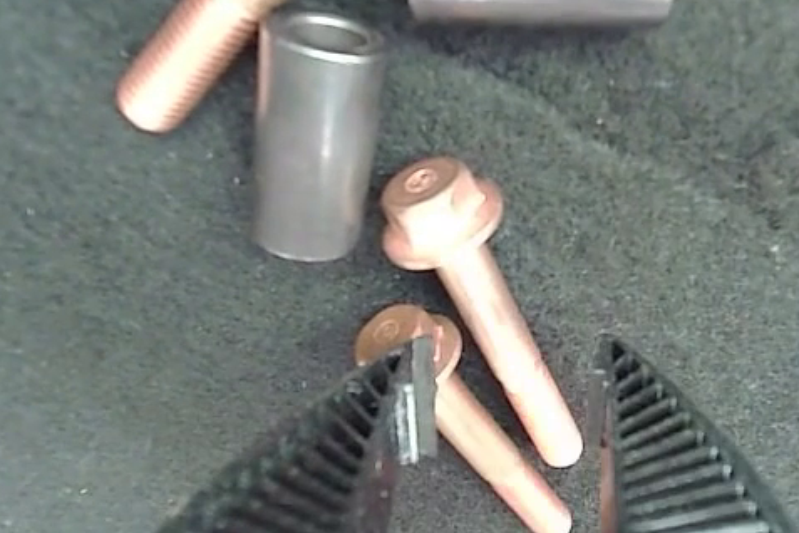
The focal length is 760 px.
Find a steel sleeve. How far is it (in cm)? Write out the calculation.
Position in the image: (319, 139)
Opposite edges: (309, 262), (324, 13)
Span in pixels = √((324 - 309)² + (262 - 13)²) = 249 px
Physical span ≈ 4.0 cm
Depth = focal length × physical span / span in pixels = 760 × 4.0 / 249 = 12.2 cm
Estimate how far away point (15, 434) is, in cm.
17.5
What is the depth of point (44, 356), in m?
0.16
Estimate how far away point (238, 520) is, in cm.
9.0
